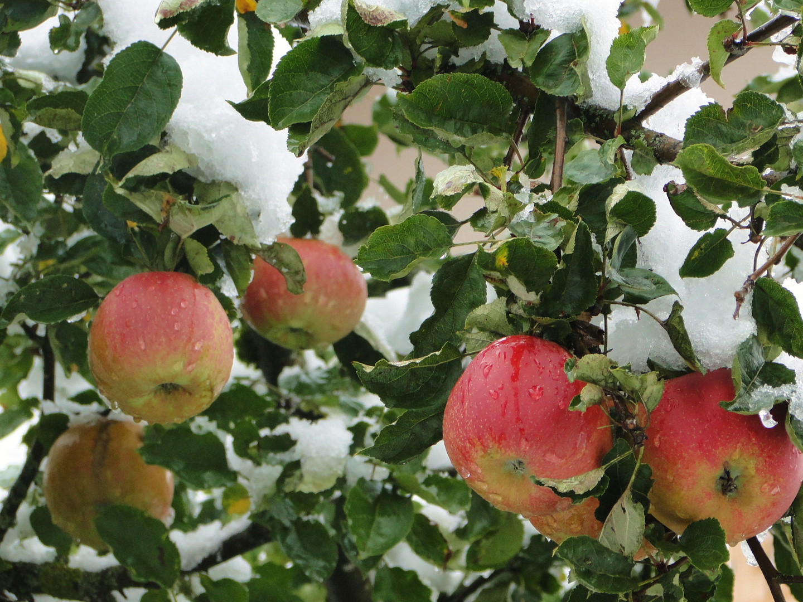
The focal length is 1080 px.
Input: Work out how far the ripe red apple located at [520, 425] is from the camera's viewpoint. (in cm) Roughly is fine.
Output: 44
Input: Which sits further from the lens, the point at [630, 447] or the point at [590, 109]?
Output: point at [590, 109]
Input: What's the range from the camera to the green leaf located at [461, 108] (cm)? Roughly is fine.
Output: 50
